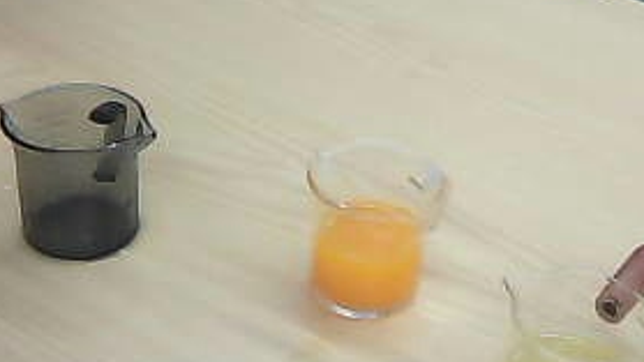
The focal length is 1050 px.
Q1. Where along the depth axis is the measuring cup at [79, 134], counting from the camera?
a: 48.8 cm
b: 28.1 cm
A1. a

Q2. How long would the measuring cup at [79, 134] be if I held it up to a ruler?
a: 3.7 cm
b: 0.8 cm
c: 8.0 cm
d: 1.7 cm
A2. c

